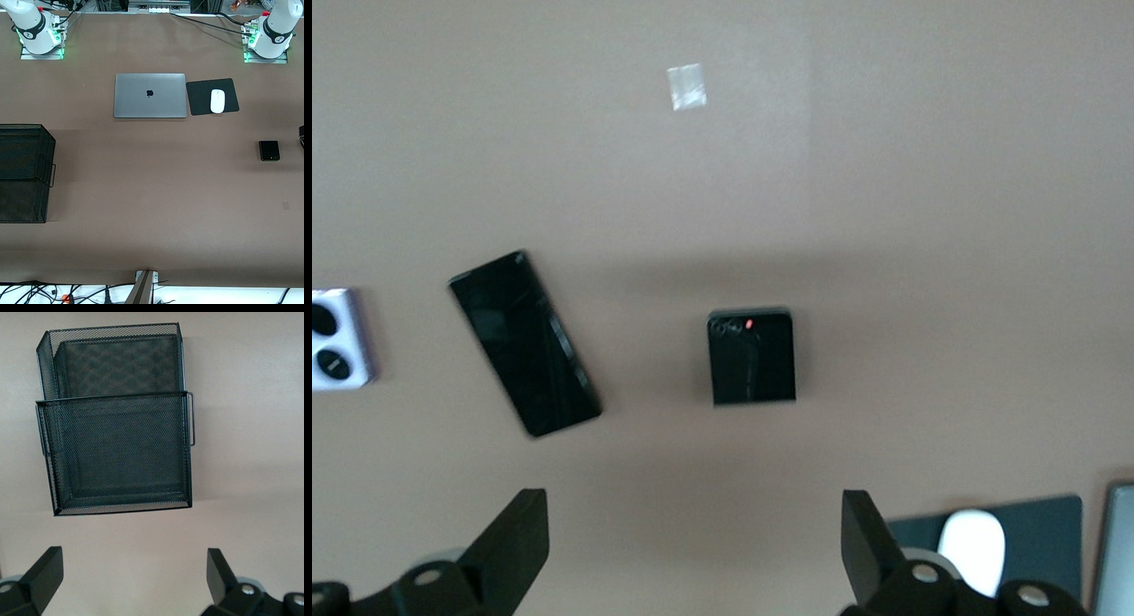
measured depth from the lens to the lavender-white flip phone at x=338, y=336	414 millimeters.
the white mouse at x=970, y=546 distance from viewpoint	465 millimeters.
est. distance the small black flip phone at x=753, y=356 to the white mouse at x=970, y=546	281 millimeters.
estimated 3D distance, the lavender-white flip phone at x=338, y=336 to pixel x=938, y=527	563 millimeters.
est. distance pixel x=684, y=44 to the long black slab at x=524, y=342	268 millimeters.
